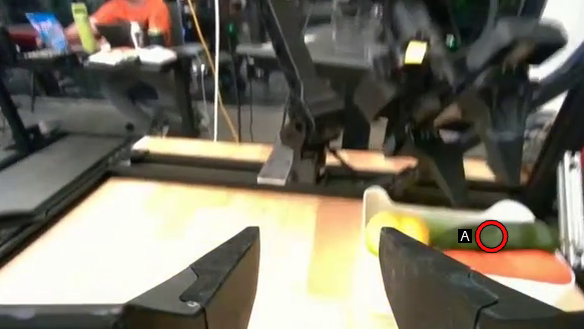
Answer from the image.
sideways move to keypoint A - right: 19.0 centimetres
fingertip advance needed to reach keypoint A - 19.3 centimetres
